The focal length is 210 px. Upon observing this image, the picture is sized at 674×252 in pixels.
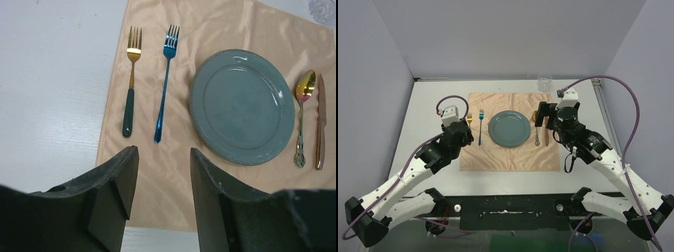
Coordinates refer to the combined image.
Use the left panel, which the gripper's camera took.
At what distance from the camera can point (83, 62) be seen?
0.337m

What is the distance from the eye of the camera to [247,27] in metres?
0.435

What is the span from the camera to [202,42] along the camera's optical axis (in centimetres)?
40.1

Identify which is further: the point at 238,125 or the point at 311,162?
the point at 311,162

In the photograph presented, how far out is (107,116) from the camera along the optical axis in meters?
0.331

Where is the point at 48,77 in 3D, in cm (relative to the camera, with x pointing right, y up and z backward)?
(-19.2, 8.0, -32.0)

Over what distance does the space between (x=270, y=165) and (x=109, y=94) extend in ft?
1.056

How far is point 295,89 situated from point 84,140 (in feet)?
1.415

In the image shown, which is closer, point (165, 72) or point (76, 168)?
point (76, 168)

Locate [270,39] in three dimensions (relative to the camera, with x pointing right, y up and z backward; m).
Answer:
(0.220, 0.195, -0.447)

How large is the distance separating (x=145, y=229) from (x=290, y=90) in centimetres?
37.8

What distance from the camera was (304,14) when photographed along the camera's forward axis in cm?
48.8

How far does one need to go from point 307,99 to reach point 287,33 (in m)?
0.158

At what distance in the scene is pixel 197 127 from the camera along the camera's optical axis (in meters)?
0.348

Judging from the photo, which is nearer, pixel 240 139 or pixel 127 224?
pixel 127 224

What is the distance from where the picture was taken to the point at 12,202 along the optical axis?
3.9 cm

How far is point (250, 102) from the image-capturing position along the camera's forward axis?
1.303 ft
